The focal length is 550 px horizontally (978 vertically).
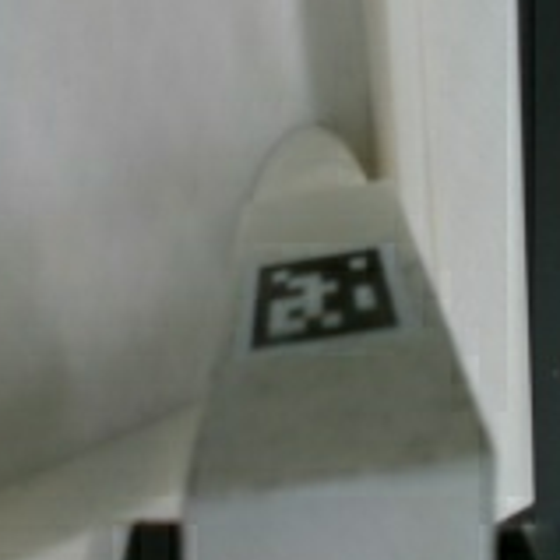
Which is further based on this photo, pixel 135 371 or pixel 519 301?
pixel 135 371

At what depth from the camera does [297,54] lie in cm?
14.2

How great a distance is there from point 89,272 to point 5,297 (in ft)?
0.073

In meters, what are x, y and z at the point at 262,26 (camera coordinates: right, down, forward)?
(-0.004, -0.036, 0.141)

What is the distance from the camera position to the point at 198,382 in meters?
0.157

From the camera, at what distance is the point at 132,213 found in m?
0.147

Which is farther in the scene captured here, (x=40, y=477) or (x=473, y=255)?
(x=40, y=477)

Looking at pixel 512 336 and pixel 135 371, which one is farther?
pixel 135 371

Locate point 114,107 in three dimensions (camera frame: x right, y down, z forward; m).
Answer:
(-0.042, -0.025, 0.142)

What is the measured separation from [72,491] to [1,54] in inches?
2.52

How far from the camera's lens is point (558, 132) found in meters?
0.154

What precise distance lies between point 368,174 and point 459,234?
30 millimetres

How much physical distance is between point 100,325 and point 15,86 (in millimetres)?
40

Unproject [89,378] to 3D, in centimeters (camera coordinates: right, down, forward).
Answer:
(-5.2, 1.5, 15.4)

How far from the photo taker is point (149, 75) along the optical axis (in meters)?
0.141

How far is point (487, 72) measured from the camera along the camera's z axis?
120 millimetres

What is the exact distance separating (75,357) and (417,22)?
0.332 feet

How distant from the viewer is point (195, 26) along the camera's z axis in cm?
13.9

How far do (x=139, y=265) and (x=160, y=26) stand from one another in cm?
3.6

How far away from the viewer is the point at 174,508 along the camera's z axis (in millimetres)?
130

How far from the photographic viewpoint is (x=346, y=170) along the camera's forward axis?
5.18 inches
